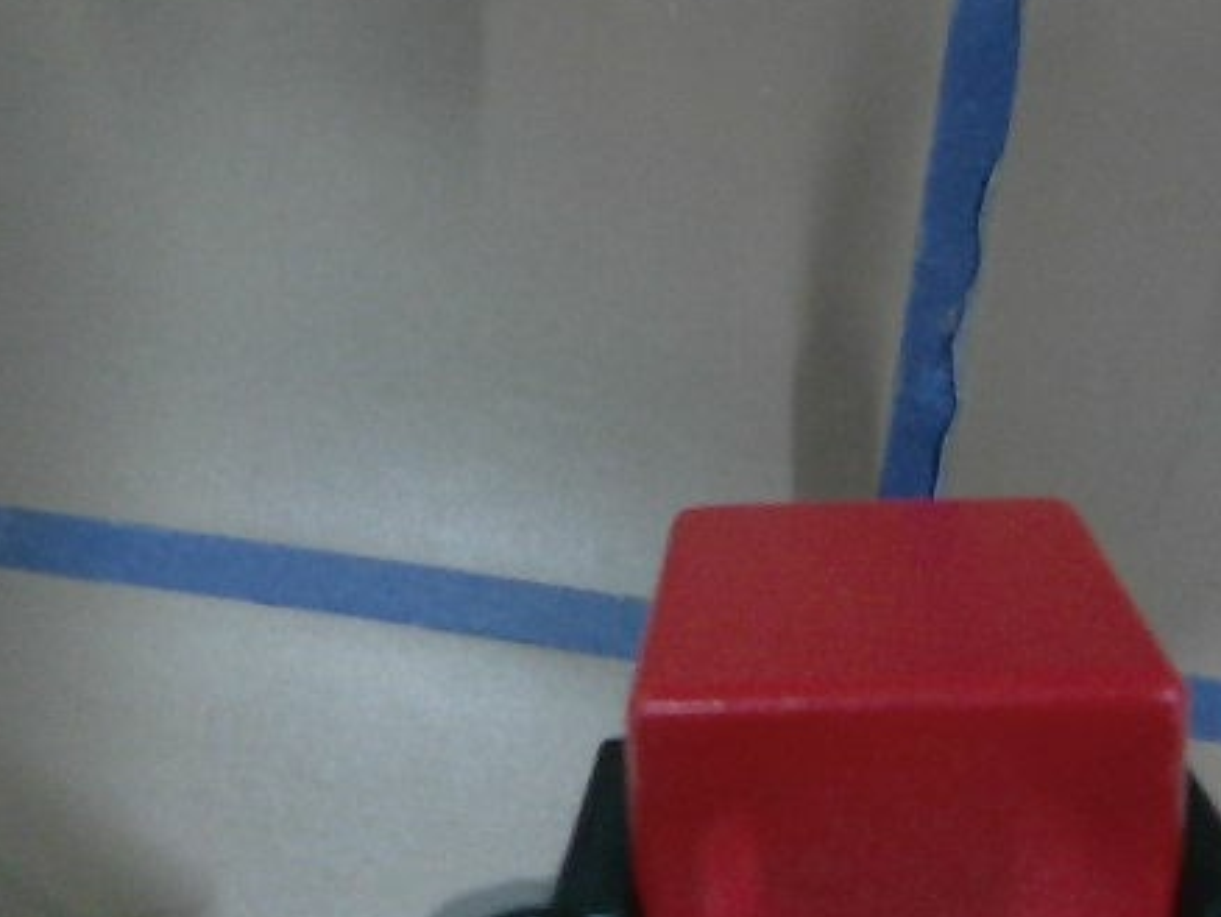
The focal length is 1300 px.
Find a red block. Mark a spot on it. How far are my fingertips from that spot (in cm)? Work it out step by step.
Where the fingertips would meet: at (881, 804), depth ≈ 16.0 cm
Red block: at (907, 712), depth ≈ 12.5 cm
Forward = object depth - fingertip depth = 12.5 - 16.0 = -3.5 cm
Right of the fingertips ≈ 0.0 cm
Down from the fingertips ≈ -2.2 cm
Distance = √(forward² + right² + down²) = √((-3.5)² + 0.0² + (-2.2)²) = 4.1 cm
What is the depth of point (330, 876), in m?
0.20
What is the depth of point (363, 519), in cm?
19.1
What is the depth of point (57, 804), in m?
0.20
